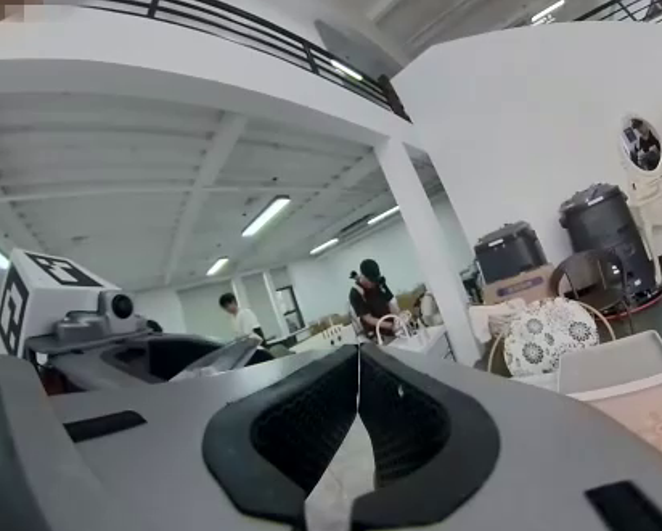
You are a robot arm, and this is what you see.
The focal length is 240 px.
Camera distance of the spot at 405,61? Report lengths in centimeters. 393 centimeters.
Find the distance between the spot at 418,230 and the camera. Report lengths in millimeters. 2201 millimeters.
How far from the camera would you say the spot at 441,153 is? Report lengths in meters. 2.67 meters.
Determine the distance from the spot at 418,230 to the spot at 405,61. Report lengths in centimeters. 441 centimeters.
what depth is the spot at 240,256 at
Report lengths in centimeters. 519 centimeters.
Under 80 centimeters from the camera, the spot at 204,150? No.
